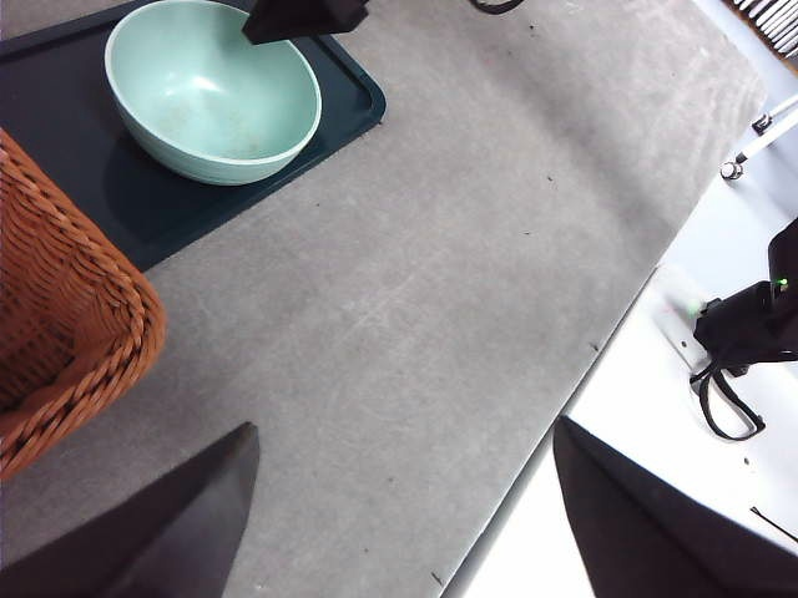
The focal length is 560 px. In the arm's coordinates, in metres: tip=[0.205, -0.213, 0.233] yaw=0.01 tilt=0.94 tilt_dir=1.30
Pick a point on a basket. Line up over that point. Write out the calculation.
Basket: pixel (81, 314)
Going straight down, the gripper lands at: (262, 551)
Error right in the picture ≈ -0.105 m
Error up in the picture ≈ 0.096 m
Picture right, in the arm's axes = (cos(yaw), sin(yaw)) = (cos(0.01), sin(0.01)) = (1.000, 0.010)
Picture up, in the arm's axes = (-sin(yaw), cos(yaw)) = (-0.010, 1.000)
Move = error right × picture right + error up × picture up = -0.105 × (1.000, 0.010) + 0.096 × (-0.010, 1.000) = (-0.106, 0.095) m
New position = tip + move = (0.205, -0.213) + (-0.106, 0.095) = (0.099, -0.118) m
Distance to move = √((-0.106)² + 0.095²) = 0.142 m
Lined up to begin with (within 0.02 m)? 0.142 ≥ 0.02, so no
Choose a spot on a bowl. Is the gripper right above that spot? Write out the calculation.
Bowl: pixel (222, 109)
Going straight down, the gripper lands at: (262, 551)
Error right in the picture ≈ -0.067 m
Error up in the picture ≈ 0.276 m
Picture right, in the arm's axes = (cos(yaw), sin(yaw)) = (cos(0.01), sin(0.01)) = (1.000, 0.010)
Picture up, in the arm's axes = (-sin(yaw), cos(yaw)) = (-0.010, 1.000)
Move = error right × picture right + error up × picture up = -0.067 × (1.000, 0.010) + 0.276 × (-0.010, 1.000) = (-0.070, 0.275) m
New position = tip + move = (0.205, -0.213) + (-0.070, 0.275) = (0.135, 0.062) m
Distance to move = √((-0.070)² + 0.275²) = 0.284 m
Lined up (within 0.02 m)? 0.284 ≥ 0.02, so no
